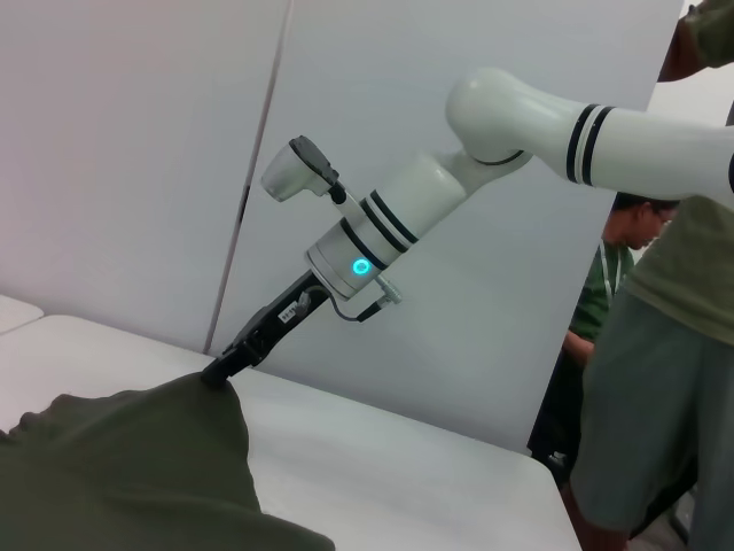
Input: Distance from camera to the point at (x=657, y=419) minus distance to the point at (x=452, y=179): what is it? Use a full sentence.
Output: Seen from the camera, the point at (x=657, y=419) lies further off than the point at (x=452, y=179) by about 48.3 cm.
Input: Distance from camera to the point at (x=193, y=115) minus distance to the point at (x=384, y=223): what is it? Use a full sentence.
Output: Seen from the camera, the point at (x=193, y=115) lies further off than the point at (x=384, y=223) by about 24.1 cm.
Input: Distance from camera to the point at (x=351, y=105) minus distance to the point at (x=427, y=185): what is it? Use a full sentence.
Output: Seen from the camera, the point at (x=351, y=105) lies further off than the point at (x=427, y=185) by about 23.2 cm.
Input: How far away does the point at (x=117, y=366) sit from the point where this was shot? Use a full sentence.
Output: The point at (x=117, y=366) lies at roughly 70.9 cm from the camera.
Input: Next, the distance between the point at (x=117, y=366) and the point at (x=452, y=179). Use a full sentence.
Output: The Euclidean distance from the point at (x=117, y=366) to the point at (x=452, y=179) measures 39.9 cm.
